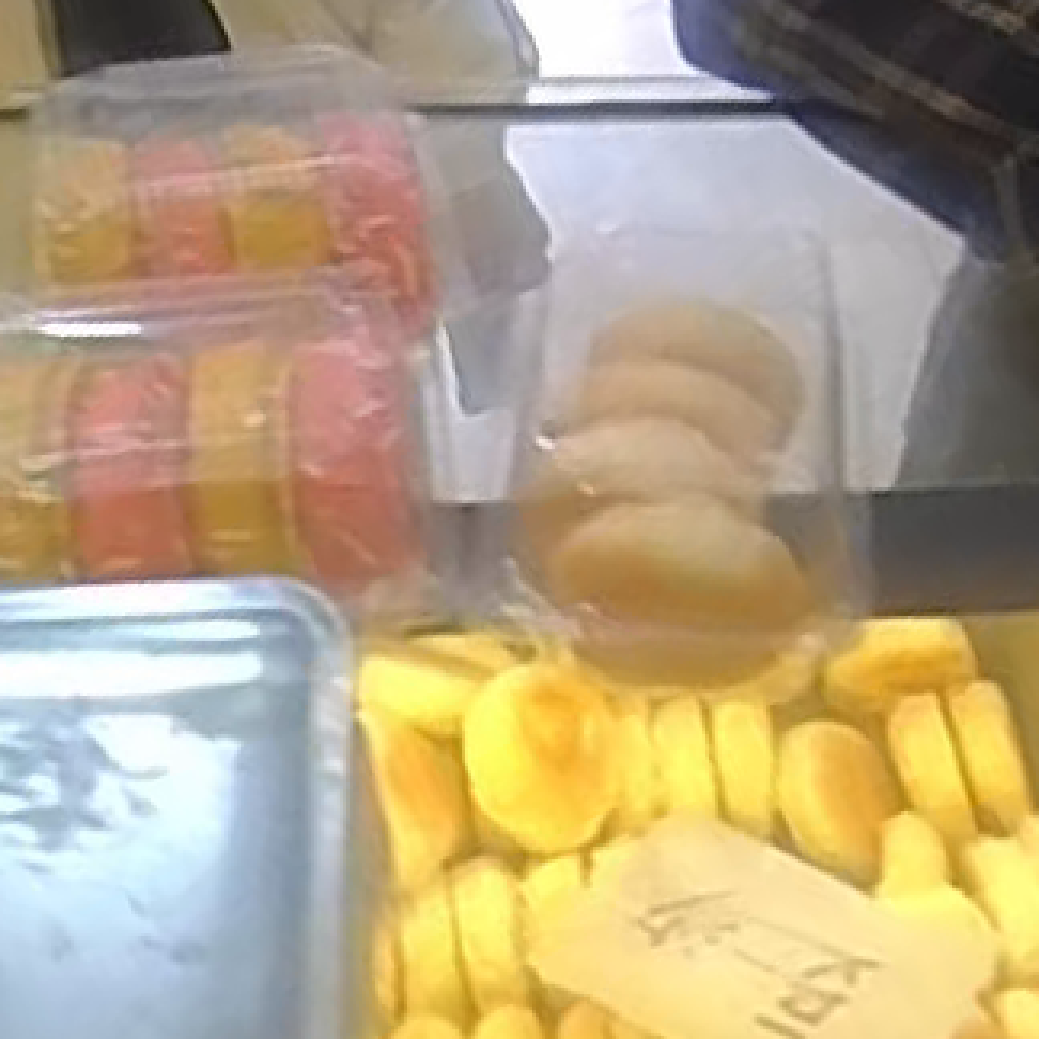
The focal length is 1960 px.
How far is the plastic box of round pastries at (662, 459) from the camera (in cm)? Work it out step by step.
Edges: (683, 228), (686, 688)
Physical size ~ 13.0 cm
Apparent size = sqrt((686 - 683)**2 + (688 - 228)**2) = 460 px
Distance from the camera = focal length * physical size / apparent size = 1960 * 13.0 / 460 = 55.4 cm
